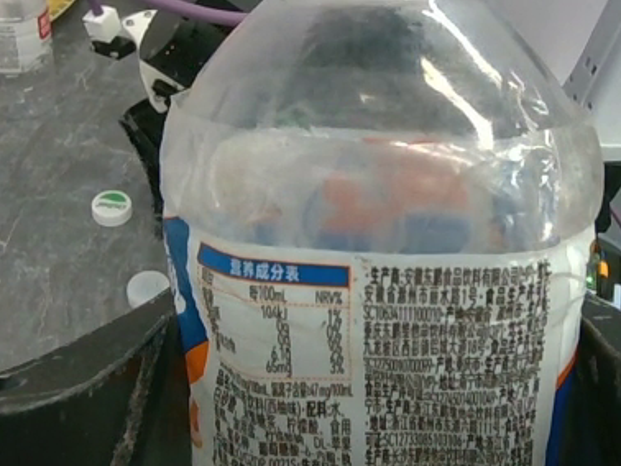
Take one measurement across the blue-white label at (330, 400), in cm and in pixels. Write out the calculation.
Physical span ≈ 5.1 cm
Edge pixels: (193, 396), (552, 409)
Span in pixels = √((552 − 193)² + (409 − 396)²) = 359 px
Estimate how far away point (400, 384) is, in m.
0.084
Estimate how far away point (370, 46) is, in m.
0.086
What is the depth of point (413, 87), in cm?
8.3
